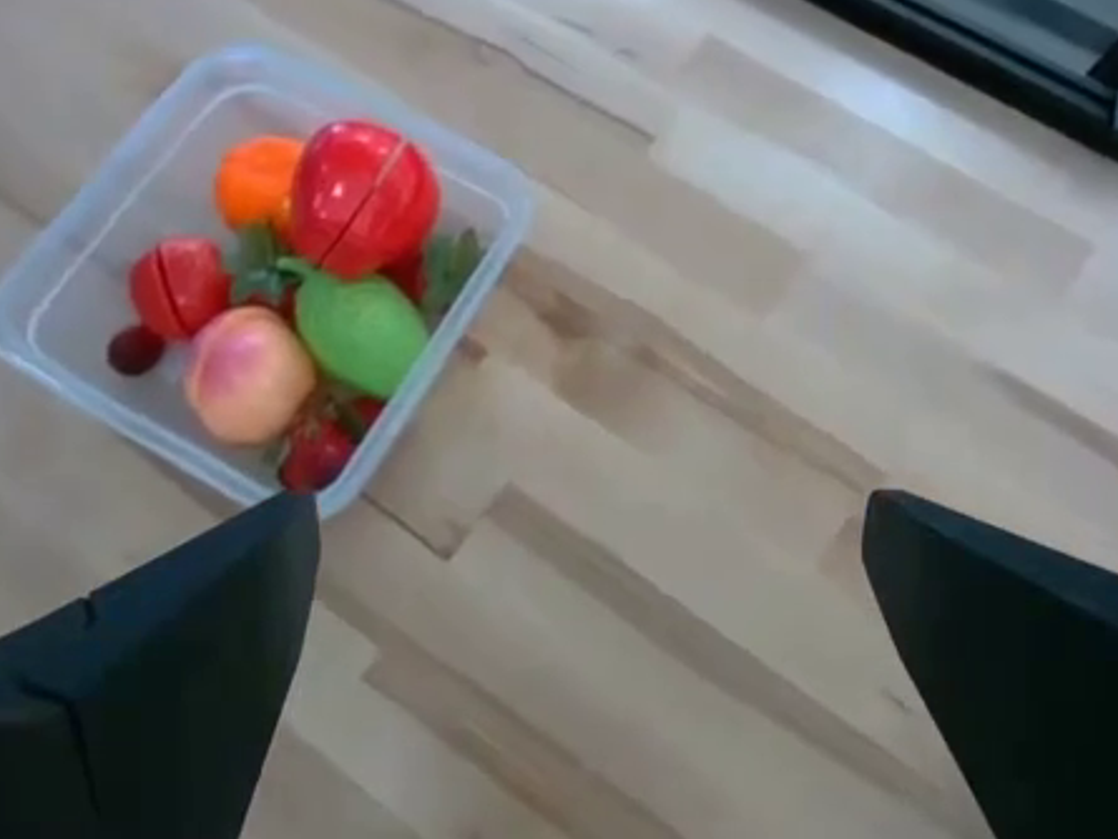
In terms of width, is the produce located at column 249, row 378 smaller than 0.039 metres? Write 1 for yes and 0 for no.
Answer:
0
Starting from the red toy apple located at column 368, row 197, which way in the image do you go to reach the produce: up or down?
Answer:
Down.
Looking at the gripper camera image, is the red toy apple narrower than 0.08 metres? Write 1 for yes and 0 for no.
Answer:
1
